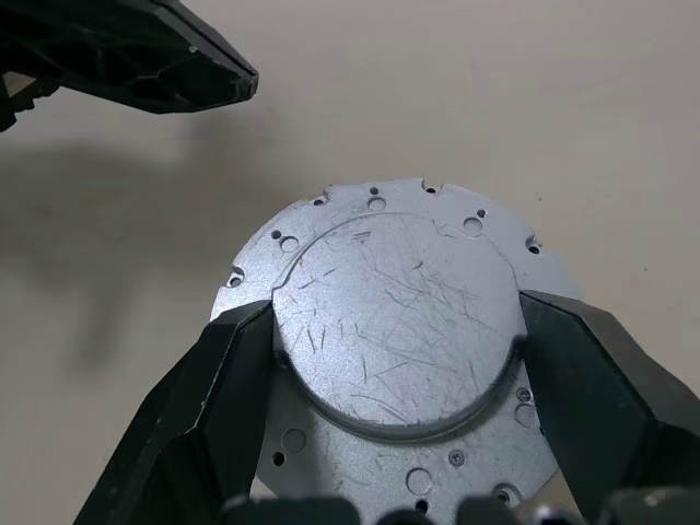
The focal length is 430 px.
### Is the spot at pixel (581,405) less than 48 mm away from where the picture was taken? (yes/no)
no

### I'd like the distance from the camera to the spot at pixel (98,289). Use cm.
15.4 cm

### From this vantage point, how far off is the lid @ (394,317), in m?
0.094 m

